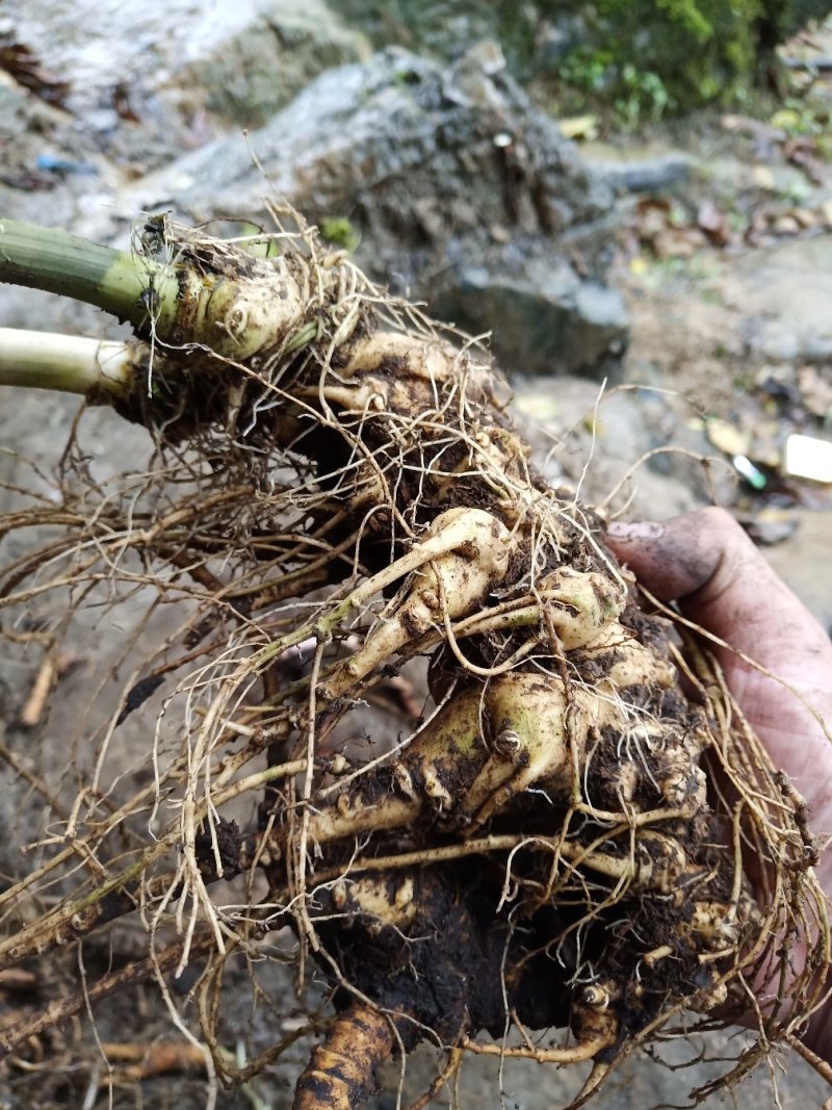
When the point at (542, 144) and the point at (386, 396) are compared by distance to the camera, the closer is the point at (386, 396).
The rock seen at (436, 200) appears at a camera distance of 101 cm.
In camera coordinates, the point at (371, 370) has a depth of 62 cm.
